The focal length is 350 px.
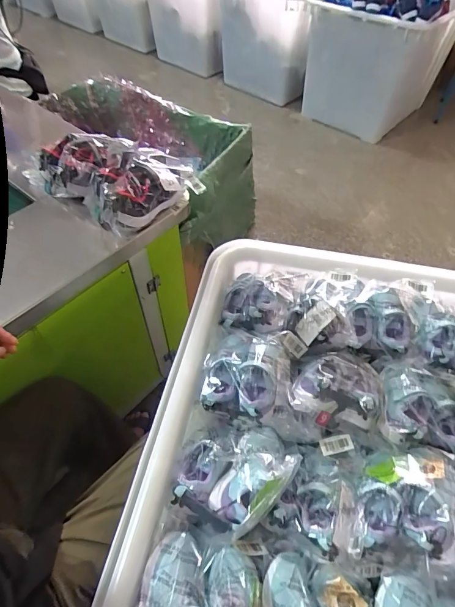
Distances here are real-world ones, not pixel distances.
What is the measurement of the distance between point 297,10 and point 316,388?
7.709 feet

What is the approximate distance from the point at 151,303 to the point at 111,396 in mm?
467

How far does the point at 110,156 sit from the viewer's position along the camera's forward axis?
72.5 centimetres

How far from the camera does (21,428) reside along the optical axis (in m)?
0.612

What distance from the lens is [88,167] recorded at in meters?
0.700

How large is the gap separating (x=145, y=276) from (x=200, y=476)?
461 mm

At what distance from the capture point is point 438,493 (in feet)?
1.533

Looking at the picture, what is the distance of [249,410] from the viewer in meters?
0.551

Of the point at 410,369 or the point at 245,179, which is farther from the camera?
the point at 245,179

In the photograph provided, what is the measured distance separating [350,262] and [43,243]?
64.4 cm

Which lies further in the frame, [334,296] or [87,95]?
[87,95]

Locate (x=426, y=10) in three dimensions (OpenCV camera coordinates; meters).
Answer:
(0.982, -1.446, 1.712)

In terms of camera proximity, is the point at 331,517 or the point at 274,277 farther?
the point at 274,277

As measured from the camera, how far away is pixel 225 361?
0.588 m

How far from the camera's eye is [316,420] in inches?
22.46

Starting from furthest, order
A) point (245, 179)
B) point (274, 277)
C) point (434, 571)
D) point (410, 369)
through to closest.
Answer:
point (245, 179)
point (274, 277)
point (410, 369)
point (434, 571)

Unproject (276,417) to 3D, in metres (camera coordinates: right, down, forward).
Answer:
(0.080, 0.185, 0.566)

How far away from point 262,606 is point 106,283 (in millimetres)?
594

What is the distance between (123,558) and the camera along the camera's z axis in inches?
17.84

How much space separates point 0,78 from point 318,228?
59.11 inches

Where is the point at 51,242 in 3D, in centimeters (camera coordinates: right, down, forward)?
(-36.7, -12.8, 72.5)

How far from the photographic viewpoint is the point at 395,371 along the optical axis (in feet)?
2.034

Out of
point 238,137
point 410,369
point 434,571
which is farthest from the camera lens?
point 238,137
